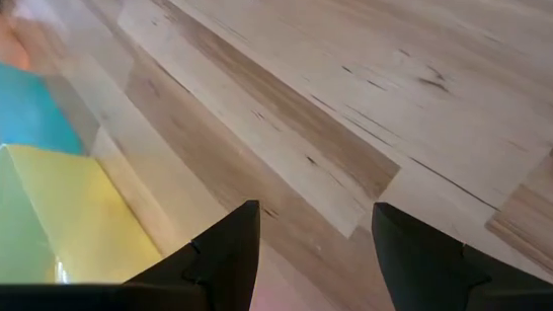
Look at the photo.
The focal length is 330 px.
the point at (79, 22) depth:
35.0 centimeters
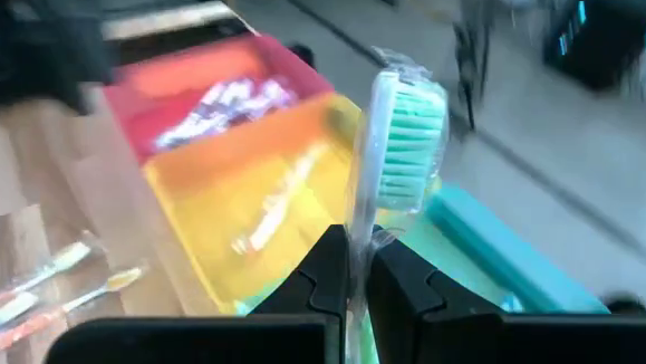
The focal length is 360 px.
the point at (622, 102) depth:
225.0 centimeters
